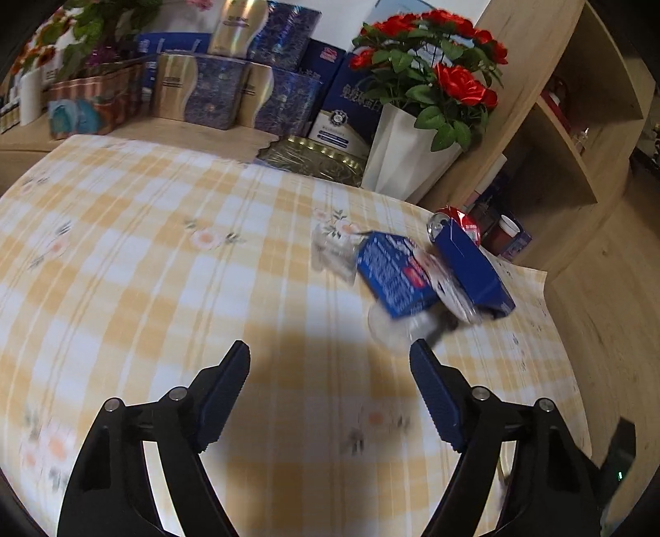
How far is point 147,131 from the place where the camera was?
1.201 ft

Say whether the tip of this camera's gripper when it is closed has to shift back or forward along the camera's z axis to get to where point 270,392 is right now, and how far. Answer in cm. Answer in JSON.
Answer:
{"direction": "forward", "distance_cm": 2.9}

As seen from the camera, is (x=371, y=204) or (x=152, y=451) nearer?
(x=152, y=451)

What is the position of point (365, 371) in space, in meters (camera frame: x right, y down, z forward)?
(0.031, 0.081, 0.200)

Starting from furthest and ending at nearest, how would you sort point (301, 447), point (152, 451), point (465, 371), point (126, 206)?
point (465, 371), point (126, 206), point (301, 447), point (152, 451)

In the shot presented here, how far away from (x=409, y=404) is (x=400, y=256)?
0.139 metres

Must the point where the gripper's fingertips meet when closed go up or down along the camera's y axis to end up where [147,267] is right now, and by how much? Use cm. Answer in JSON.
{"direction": "up", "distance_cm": 4.1}

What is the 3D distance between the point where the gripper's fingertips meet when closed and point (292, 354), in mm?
66

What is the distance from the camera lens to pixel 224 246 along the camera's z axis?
0.225 meters

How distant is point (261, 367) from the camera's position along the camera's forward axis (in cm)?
16.8

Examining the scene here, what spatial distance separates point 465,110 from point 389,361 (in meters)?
0.388

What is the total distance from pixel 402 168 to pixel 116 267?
0.443 meters

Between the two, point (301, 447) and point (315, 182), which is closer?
point (301, 447)

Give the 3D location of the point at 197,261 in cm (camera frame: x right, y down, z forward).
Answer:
(-11.5, -1.2, 20.2)

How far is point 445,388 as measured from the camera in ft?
0.245

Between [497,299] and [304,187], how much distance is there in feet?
0.985

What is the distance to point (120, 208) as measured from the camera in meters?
0.196

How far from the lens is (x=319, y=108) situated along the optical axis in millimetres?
534

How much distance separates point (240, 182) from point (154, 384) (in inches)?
10.27

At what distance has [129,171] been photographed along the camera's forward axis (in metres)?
0.233

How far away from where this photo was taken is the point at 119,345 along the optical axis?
0.127 metres

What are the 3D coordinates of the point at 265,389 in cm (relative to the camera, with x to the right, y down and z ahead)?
(-4.4, 7.9, 15.9)

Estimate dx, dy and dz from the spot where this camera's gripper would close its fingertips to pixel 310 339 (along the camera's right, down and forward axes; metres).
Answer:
(-0.014, 0.018, 0.070)

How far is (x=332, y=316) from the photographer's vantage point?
225mm

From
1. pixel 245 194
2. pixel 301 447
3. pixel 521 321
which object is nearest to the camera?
pixel 301 447

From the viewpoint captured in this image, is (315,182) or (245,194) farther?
(315,182)

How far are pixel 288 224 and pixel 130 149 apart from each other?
0.936ft
